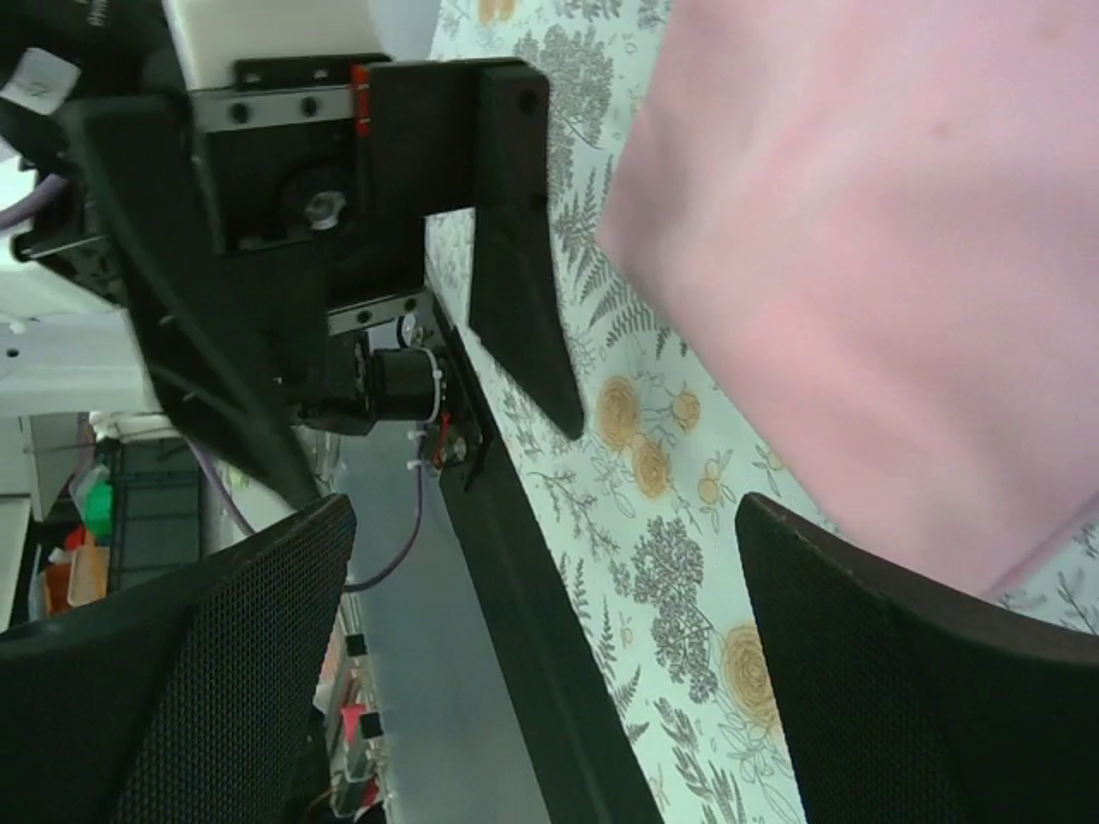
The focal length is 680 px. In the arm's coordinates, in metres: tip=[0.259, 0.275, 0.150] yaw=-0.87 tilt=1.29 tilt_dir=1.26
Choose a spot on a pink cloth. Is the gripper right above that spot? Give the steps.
Pink cloth: pixel (852, 205)
Where the gripper would land: (914, 495)
Gap right in the image ≈ -0.003 m
Gap up in the image ≈ 0.091 m
Image right, in the arm's axes = (cos(yaw), sin(yaw)) = (cos(-0.87), sin(-0.87)) = (0.645, -0.764)
Image up, in the arm's axes = (-sin(yaw), cos(yaw)) = (0.764, 0.645)
Move = gap right × image right + gap up × image up = -0.003 × (0.645, -0.764) + 0.091 × (0.764, 0.645) = (0.068, 0.061) m
New position = tip + move = (0.259, 0.275) + (0.068, 0.061) = (0.327, 0.336) m
Distance to move = √(0.068² + 0.061²) = 0.091 m
Lined up (within 0.02 m)? 0.091 ≥ 0.02, so no
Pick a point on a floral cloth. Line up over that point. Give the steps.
Floral cloth: pixel (636, 502)
Where the gripper would land: (914, 495)
Gap right in the image ≈ -0.152 m
Gap up in the image ≈ -0.008 m
Image right, in the arm's axes = (cos(yaw), sin(yaw)) = (cos(-0.87), sin(-0.87)) = (0.645, -0.764)
Image up, in the arm's axes = (-sin(yaw), cos(yaw)) = (0.764, 0.645)
Move = gap right × image right + gap up × image up = -0.152 × (0.645, -0.764) + (-0.008) × (0.764, 0.645) = (-0.104, 0.111) m
New position = tip + move = (0.259, 0.275) + (-0.104, 0.111) = (0.155, 0.386) m
Distance to move = √((-0.104)² + 0.111²) = 0.152 m
Already lined up (within 0.02 m)? 0.152 ≥ 0.02, so no
